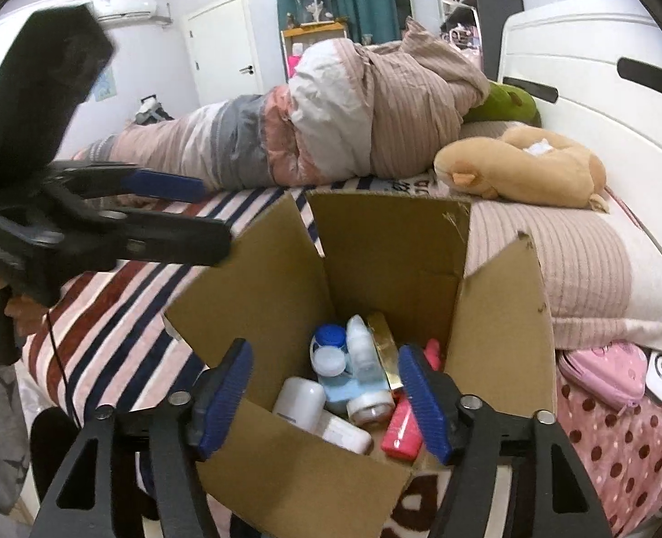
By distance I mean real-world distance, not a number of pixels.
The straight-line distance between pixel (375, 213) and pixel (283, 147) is 0.486m.
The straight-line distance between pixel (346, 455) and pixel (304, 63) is 0.690m.
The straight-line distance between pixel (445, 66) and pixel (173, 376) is 0.761m.
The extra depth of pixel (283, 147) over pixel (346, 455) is 0.484m.
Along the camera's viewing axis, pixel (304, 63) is 0.509m out.
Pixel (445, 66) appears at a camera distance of 0.463m.
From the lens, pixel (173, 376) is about 0.288m away.
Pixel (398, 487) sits 0.098m from the camera.
